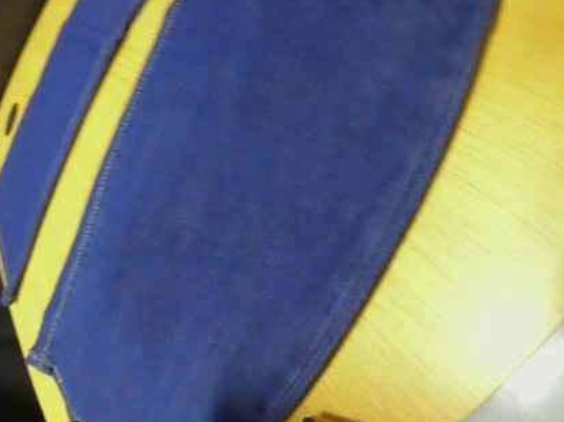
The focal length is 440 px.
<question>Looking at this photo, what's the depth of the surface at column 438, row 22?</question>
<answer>~14.6 cm</answer>
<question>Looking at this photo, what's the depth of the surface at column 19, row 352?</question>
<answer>~69.6 cm</answer>
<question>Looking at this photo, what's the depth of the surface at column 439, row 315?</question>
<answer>~13.4 cm</answer>
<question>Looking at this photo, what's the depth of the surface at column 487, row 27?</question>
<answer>~13.5 cm</answer>
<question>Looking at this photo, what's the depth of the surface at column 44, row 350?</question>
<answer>~29.4 cm</answer>
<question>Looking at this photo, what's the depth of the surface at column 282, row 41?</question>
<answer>~19.7 cm</answer>
